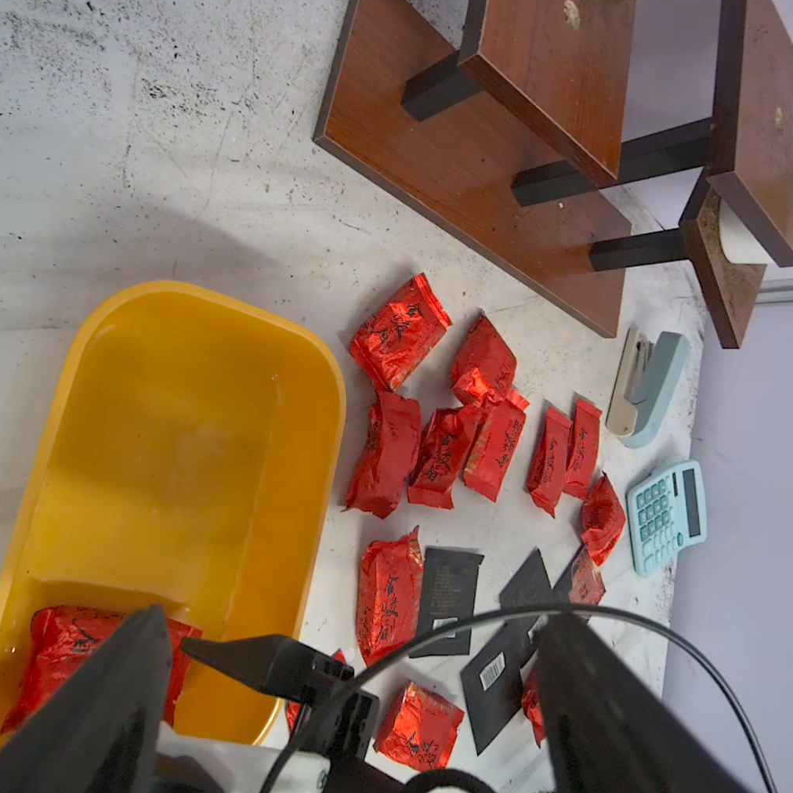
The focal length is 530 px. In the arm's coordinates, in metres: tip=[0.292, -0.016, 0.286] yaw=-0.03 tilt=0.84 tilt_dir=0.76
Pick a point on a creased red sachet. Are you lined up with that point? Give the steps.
Creased red sachet: at (454, 425)
Spot straight below the gripper: (71, 472)
Error right in the image: about 0.297 m
Error up in the image: about 0.016 m
Image right, in the arm's axes = (cos(yaw), sin(yaw)) = (cos(-0.03), sin(-0.03)) = (1.000, -0.030)
Image up, in the arm's axes = (-sin(yaw), cos(yaw)) = (0.030, 1.000)
Move = error right * image right + error up * image up = 0.297 * (1.000, -0.030) + 0.016 * (0.030, 1.000) = (0.297, 0.007) m
New position = tip + move = (0.292, -0.016) + (0.297, 0.007) = (0.589, -0.009) m
Distance to move = sqrt(0.297^2 + 0.007^2) = 0.297 m
Lined up (within 0.02 m)? 0.297 >= 0.02, so no
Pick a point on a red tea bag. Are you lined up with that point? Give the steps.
Red tea bag: at (401, 331)
Spot straight below the gripper: (71, 472)
Error right in the image: about 0.235 m
Error up in the image: about 0.089 m
Image right, in the arm's axes = (cos(yaw), sin(yaw)) = (cos(-0.03), sin(-0.03)) = (1.000, -0.030)
Image up, in the arm's axes = (-sin(yaw), cos(yaw)) = (0.030, 1.000)
Move = error right * image right + error up * image up = 0.235 * (1.000, -0.030) + 0.089 * (0.030, 1.000) = (0.238, 0.082) m
New position = tip + move = (0.292, -0.016) + (0.238, 0.082) = (0.530, 0.066) m
Distance to move = sqrt(0.238^2 + 0.082^2) = 0.252 m
Lined up (within 0.02 m)? 0.252 >= 0.02, so no
